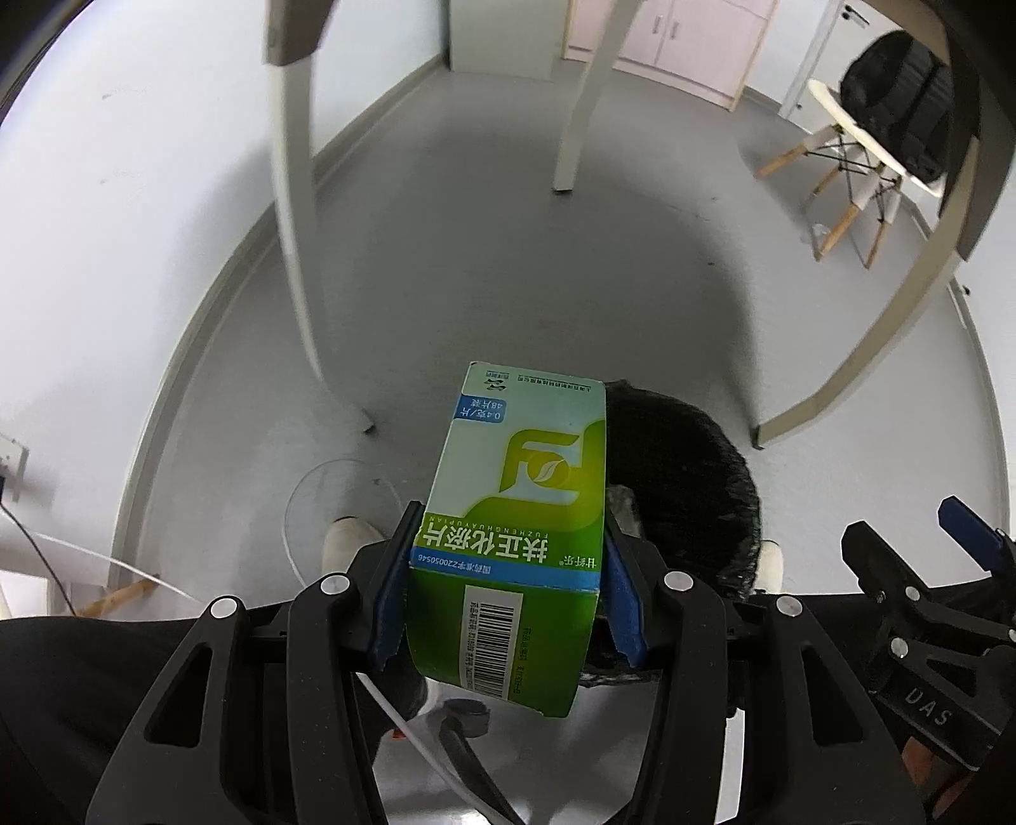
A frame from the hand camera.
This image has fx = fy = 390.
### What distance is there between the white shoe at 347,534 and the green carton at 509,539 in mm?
452

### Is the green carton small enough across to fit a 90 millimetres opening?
yes

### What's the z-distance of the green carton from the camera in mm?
90

